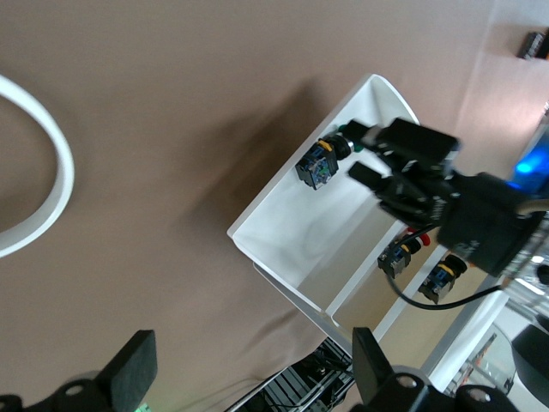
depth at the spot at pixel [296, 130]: 466 mm.
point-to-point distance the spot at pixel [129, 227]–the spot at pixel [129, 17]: 206 mm.
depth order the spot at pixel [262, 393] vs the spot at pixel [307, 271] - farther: The spot at pixel [262, 393].
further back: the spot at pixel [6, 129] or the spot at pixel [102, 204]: The spot at pixel [102, 204].
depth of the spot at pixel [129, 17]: 277 mm.
